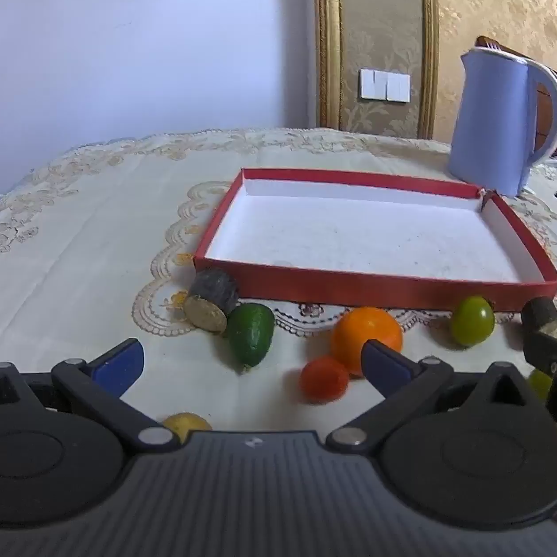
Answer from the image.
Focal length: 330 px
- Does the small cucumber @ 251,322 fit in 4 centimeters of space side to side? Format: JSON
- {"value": true}
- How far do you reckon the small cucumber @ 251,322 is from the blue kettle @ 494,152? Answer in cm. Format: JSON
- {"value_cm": 45.6}
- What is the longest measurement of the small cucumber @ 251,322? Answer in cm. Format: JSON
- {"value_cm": 3.8}
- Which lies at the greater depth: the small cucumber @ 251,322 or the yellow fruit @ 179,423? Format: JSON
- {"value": "small cucumber"}
